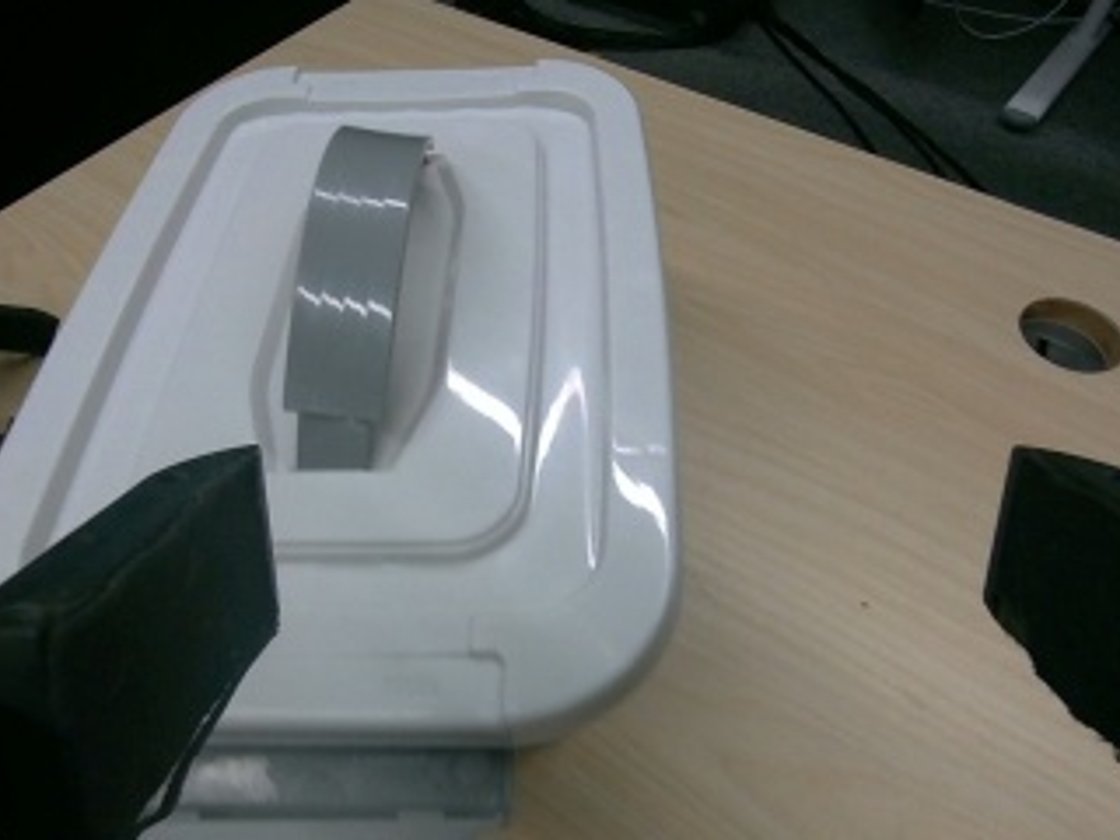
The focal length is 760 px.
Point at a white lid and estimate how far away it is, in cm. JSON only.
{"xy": [477, 568], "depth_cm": 17.5}
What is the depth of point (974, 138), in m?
1.491
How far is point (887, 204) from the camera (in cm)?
43.5
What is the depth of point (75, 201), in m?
0.458
